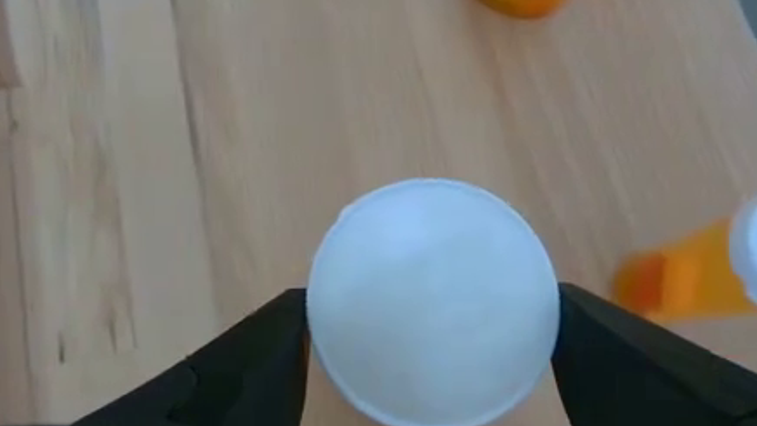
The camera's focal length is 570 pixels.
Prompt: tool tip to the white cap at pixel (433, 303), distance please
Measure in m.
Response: 0.012

